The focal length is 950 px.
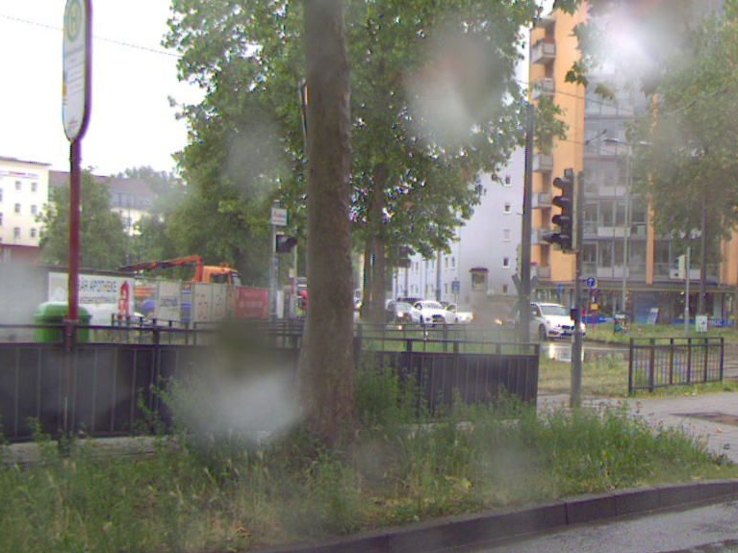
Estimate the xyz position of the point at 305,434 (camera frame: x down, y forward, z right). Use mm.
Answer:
(1102, 6909, -447)

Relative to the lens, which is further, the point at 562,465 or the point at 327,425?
the point at 562,465

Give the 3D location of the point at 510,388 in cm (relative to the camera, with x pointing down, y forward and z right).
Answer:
(104, 913, 139)

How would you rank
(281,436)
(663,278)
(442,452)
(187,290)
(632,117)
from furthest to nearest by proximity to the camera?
(663,278)
(632,117)
(187,290)
(442,452)
(281,436)

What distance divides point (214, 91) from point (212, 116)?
4.42 feet

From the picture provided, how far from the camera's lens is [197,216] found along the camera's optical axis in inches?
2313

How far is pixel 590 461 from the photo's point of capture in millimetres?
7673

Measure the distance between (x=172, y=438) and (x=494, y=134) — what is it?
28.2 meters

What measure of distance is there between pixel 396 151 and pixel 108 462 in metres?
26.2

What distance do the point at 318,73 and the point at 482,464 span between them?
10.4ft

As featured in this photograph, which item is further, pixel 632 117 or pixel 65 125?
pixel 632 117

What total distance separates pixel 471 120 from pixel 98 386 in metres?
24.9

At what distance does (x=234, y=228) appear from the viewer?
56.4 meters

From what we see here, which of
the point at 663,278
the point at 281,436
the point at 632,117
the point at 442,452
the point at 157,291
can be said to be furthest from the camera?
the point at 663,278

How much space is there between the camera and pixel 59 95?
7727 millimetres

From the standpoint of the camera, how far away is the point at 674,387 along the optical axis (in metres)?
16.4

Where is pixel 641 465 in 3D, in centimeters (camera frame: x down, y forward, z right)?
(156, 795, 235)

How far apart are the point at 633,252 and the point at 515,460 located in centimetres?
6082

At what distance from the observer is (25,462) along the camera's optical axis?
6.79 m

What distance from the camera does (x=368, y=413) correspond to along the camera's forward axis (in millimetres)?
7395

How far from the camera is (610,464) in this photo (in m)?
7.27

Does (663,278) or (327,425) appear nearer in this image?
(327,425)

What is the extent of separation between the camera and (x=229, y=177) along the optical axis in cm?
3011
